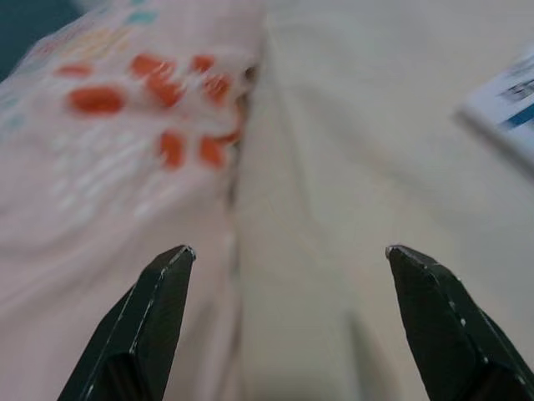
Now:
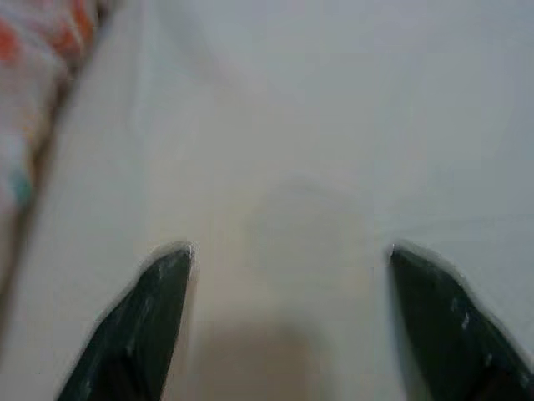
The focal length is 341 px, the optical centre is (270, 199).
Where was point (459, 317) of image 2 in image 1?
on the gripper
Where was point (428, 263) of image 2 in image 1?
on the gripper
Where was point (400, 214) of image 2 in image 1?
out of view
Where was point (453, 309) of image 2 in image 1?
on the gripper
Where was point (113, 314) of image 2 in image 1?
on the gripper
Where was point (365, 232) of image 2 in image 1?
out of view
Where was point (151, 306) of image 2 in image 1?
on the gripper
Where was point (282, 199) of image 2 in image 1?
hidden
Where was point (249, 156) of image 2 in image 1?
hidden
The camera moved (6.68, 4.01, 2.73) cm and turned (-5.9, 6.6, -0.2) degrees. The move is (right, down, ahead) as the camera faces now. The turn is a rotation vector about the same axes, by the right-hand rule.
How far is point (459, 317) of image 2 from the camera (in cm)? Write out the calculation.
In image 1: it moves with the camera, so can't triangulate
Estimated depth ≈ 7.4 cm
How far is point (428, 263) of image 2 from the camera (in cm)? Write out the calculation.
In image 1: it moves with the camera, so can't triangulate
Estimated depth ≈ 9.3 cm
